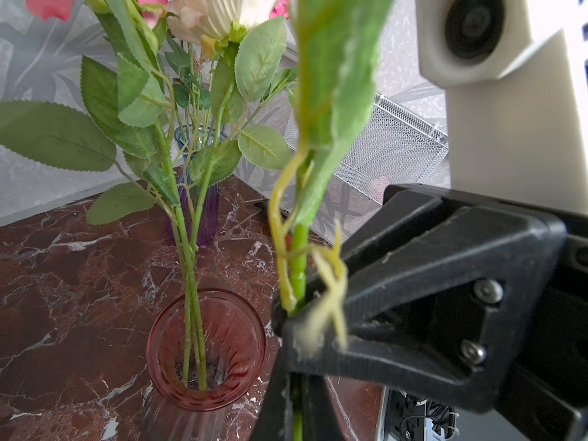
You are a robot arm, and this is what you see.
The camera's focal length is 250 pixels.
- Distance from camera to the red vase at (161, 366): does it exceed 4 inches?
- yes
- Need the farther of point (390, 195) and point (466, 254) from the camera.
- Point (390, 195) is further away.
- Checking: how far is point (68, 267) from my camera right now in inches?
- Depth: 16.7 inches.
